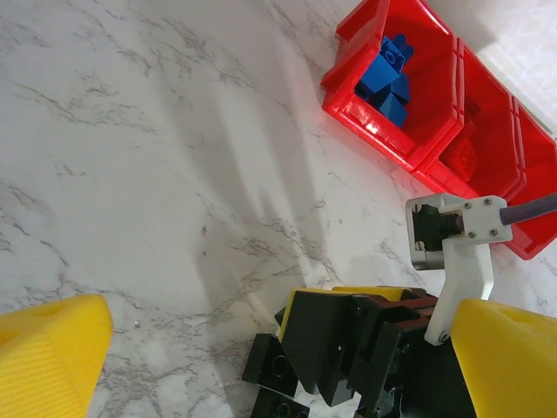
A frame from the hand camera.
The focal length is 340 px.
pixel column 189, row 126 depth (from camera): 261 mm
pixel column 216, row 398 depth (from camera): 216 mm
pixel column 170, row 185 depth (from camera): 239 mm
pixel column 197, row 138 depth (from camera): 263 mm
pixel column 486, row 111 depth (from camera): 453 mm
